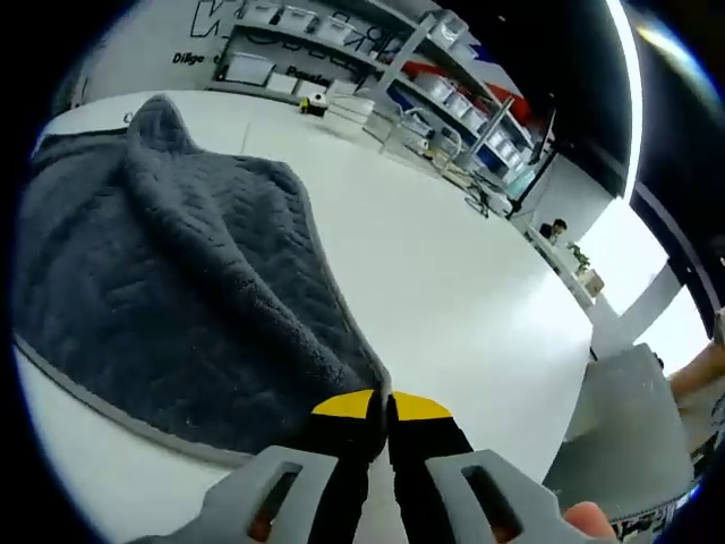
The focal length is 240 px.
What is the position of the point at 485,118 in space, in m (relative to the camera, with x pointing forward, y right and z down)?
(2.237, 1.348, -2.048)

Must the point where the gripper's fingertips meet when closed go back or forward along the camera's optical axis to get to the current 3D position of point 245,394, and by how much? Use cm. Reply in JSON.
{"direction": "back", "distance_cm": 3.4}

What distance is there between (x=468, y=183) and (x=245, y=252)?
101.1 centimetres

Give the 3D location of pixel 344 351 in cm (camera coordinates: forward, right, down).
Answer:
(13.8, -1.9, 4.1)

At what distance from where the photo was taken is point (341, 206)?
0.895ft

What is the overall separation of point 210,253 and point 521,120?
475.2 centimetres

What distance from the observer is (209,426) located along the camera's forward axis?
7.3 cm

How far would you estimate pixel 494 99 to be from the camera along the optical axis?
2.015m

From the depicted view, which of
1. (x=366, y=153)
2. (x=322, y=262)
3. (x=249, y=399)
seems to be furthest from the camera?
(x=366, y=153)

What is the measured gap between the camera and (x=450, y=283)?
0.270 meters

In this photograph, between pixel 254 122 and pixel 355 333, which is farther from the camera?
pixel 254 122

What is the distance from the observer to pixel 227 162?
0.209 m

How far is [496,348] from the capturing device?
0.746 ft

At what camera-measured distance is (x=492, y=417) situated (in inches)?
6.16

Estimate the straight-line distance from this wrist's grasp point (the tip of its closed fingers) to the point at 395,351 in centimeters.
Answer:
3.5

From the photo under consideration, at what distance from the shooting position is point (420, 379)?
15.5cm

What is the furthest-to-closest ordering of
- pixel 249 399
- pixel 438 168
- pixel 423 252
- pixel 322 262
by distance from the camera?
1. pixel 438 168
2. pixel 423 252
3. pixel 322 262
4. pixel 249 399

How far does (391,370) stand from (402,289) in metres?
0.085

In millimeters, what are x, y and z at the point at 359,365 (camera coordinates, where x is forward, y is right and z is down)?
(134, -10, 48)

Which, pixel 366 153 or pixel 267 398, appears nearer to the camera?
pixel 267 398

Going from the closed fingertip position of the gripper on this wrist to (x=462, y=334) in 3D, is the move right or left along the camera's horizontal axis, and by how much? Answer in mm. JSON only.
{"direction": "right", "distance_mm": 70}

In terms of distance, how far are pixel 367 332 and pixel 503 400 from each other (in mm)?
141

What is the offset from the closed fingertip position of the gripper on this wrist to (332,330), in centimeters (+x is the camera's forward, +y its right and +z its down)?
(1.6, -3.8, -2.6)

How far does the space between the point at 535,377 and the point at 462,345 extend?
12.8cm

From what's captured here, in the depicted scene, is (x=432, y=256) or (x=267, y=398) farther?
(x=432, y=256)

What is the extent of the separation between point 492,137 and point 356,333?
3477 millimetres

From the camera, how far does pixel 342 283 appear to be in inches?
7.20
